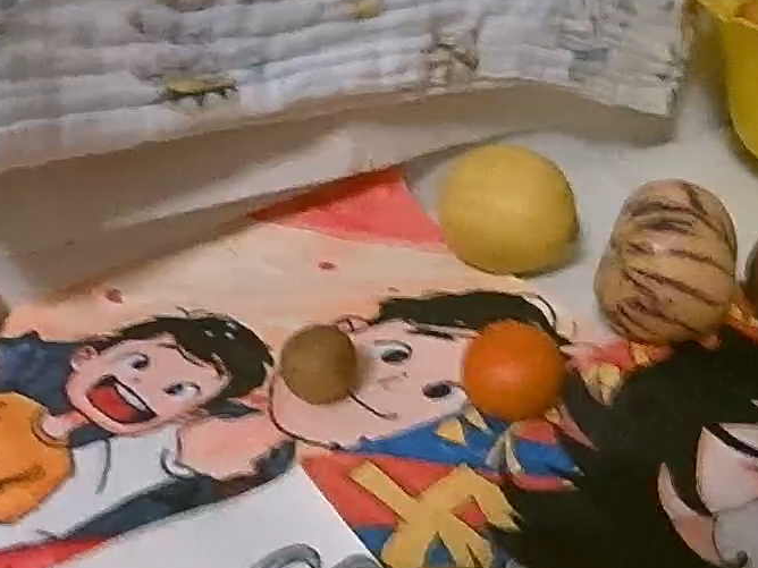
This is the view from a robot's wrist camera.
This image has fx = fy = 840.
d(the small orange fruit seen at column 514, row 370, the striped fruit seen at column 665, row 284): 6.6 cm.
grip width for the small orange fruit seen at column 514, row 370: 3.3 cm.
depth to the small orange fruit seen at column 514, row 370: 26.7 cm.
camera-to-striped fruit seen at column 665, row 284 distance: 28.5 cm.
